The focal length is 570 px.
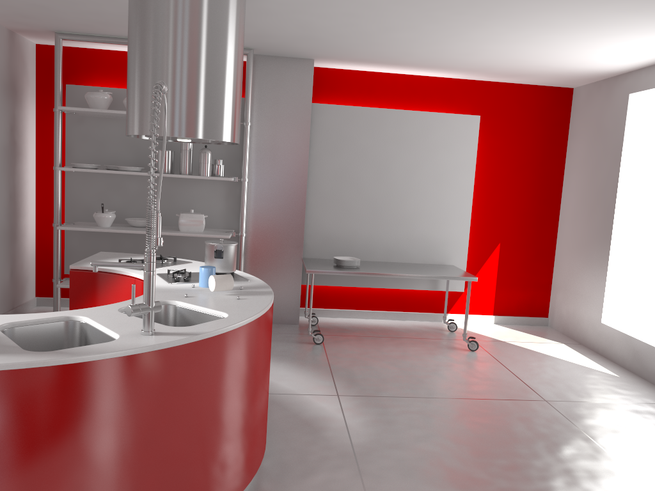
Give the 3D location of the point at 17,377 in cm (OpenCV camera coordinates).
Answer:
(-93, 40, 170)

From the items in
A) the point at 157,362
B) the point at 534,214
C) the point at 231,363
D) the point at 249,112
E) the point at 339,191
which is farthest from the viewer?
the point at 534,214

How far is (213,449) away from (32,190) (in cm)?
439

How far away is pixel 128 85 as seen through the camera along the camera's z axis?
3.13 metres

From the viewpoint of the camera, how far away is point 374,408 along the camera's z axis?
12.3 ft

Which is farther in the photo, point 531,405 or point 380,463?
point 531,405

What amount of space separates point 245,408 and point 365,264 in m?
3.12

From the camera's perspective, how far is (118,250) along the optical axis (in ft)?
18.1

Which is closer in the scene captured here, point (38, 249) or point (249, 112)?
point (249, 112)

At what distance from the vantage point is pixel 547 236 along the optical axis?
622 cm

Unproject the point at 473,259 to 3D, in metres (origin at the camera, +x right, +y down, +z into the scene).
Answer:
(1.58, 0.16, 6.18)

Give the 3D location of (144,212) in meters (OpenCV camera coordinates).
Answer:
(-1.77, -0.32, 5.51)

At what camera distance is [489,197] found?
20.0 feet

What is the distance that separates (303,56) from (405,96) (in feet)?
3.96

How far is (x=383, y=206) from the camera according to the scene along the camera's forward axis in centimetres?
571

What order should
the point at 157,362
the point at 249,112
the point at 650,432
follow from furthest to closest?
the point at 249,112
the point at 650,432
the point at 157,362

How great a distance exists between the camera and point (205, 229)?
5458 millimetres

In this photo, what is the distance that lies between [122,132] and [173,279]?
2845 millimetres

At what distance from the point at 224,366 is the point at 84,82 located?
14.5 feet

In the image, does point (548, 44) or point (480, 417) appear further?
point (548, 44)

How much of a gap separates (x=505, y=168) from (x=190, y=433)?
16.1ft

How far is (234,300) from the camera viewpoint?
270cm

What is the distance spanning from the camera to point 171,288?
2.87 meters
